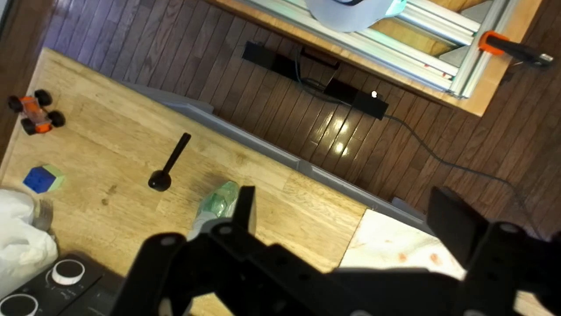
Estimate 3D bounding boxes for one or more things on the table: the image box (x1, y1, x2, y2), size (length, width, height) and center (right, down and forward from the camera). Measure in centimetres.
1. orange toy car: [7, 90, 65, 135], [7.5, 4.6, 4.8], [-40.0, -7.4, 54.1] cm
2. black device with knobs: [148, 133, 191, 191], [10.7, 3.1, 2.0], [-18.7, 0.5, 54.5] cm
3. blue and green block: [23, 165, 64, 194], [4.7, 4.6, 2.4], [-40.5, 3.7, 56.0] cm

